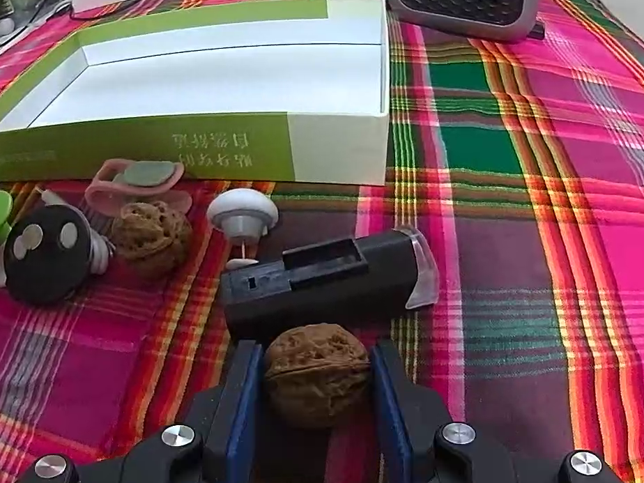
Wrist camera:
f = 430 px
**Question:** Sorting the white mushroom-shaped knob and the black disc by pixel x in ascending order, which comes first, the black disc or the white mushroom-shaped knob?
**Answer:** the black disc

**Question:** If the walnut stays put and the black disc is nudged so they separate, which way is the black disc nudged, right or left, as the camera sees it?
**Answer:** left

